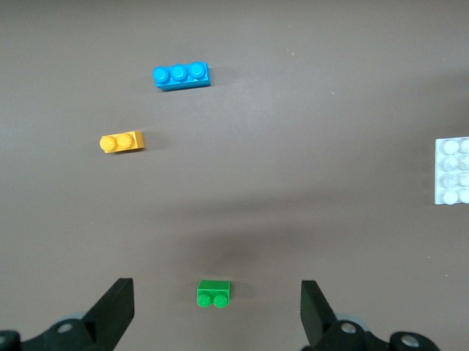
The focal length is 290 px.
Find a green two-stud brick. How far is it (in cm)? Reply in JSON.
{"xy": [212, 292], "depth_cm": 54.1}
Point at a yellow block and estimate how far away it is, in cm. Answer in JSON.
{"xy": [129, 140], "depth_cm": 50.0}
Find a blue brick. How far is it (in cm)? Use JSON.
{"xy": [176, 77], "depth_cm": 48.0}
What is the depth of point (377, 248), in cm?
56.2
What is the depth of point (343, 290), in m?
0.575
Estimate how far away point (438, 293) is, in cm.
57.1
